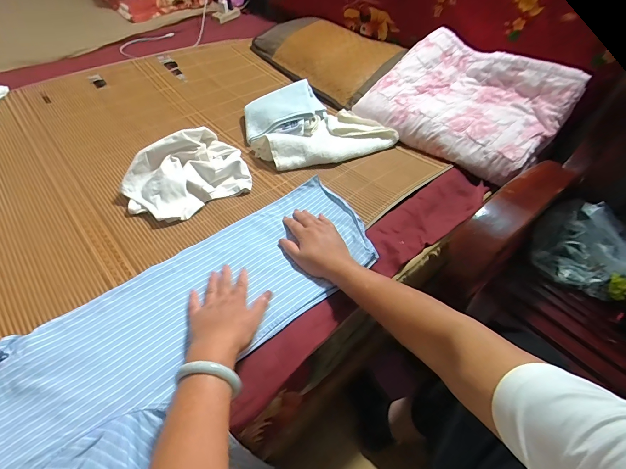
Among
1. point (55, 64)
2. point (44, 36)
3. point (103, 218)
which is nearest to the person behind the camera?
point (103, 218)

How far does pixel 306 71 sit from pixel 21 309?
37.57 inches

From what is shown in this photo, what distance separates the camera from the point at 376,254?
0.59 m

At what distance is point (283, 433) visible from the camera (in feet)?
1.86

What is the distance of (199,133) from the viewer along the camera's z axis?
0.69 metres

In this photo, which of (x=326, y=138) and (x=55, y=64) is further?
(x=55, y=64)

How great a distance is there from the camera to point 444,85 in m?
0.89

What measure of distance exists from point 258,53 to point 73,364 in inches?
45.32

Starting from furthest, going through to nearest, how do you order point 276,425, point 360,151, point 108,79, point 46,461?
point 108,79 > point 360,151 > point 276,425 > point 46,461

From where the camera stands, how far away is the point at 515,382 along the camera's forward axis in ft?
0.95

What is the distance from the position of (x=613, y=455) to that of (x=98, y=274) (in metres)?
0.65

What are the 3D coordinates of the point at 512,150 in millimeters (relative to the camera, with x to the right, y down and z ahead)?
(444, -187, 729)

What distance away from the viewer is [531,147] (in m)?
0.73

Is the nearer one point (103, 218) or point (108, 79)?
point (103, 218)

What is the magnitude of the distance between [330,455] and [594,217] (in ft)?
2.60

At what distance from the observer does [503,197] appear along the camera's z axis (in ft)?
1.90

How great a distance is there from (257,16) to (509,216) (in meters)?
1.52

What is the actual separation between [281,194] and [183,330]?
35.6cm

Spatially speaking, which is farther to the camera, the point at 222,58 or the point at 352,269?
the point at 222,58

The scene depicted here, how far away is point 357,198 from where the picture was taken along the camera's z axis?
698 millimetres

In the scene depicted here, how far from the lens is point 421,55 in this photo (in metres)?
0.93

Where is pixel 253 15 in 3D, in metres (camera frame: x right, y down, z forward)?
(-0.281, -1.043, 1.559)

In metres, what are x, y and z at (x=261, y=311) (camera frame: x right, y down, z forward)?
(-0.076, 0.115, 0.488)
